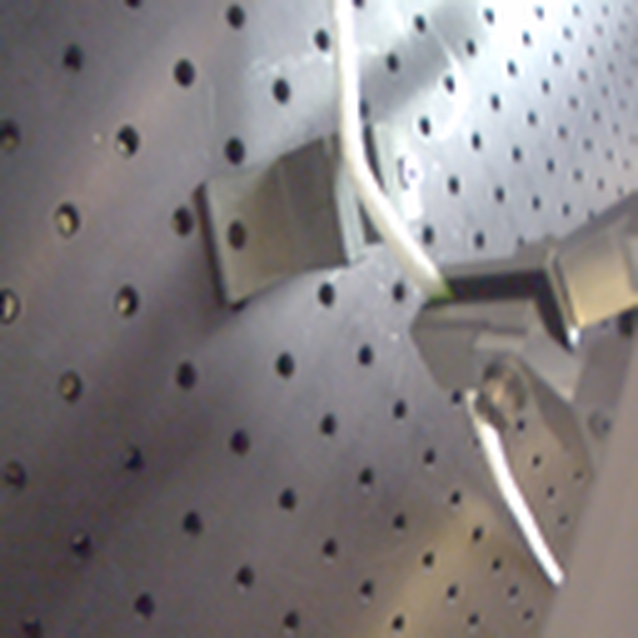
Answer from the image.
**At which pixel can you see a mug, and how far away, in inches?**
There isn't a mug in this view.

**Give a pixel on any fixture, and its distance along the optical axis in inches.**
(286,211), 6.7 in

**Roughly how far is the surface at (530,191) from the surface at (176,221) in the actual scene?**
Straight line: 7.2 in.

